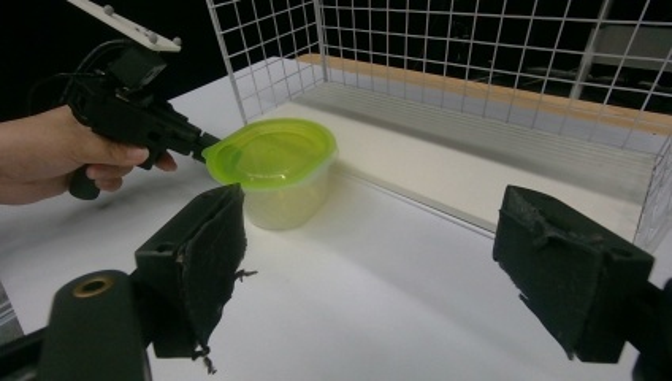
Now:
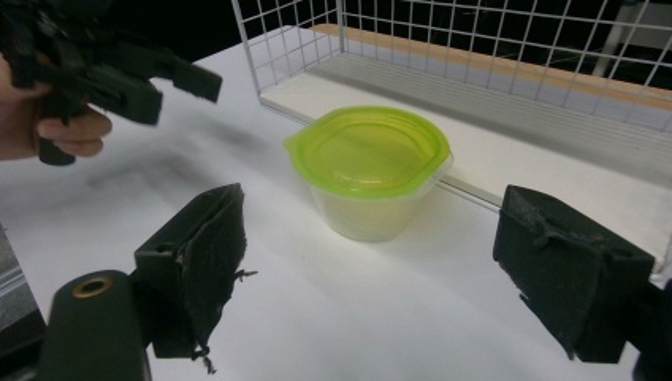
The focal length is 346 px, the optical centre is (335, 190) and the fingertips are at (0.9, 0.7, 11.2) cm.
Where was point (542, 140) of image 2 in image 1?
[514, 160]
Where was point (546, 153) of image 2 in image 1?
[516, 172]
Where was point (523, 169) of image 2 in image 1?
[495, 187]
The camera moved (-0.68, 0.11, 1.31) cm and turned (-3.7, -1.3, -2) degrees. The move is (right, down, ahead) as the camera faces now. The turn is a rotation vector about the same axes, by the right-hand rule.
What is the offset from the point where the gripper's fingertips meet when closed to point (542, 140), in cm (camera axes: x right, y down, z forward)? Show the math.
In image 1: (514, 160)
Lens distortion: small, but there's too little parallax to triangulate reliably
Estimated depth ~ 30.0 cm
Right of the camera ~ 18.2 cm
Down from the camera ~ -4.3 cm
From the fingertips = (right, down, depth) - fingertips = (18.2, -4.3, 30.0) - (0.9, 0.7, 11.2) = (17.3, -5.0, 18.8) cm
Between the fingers? no
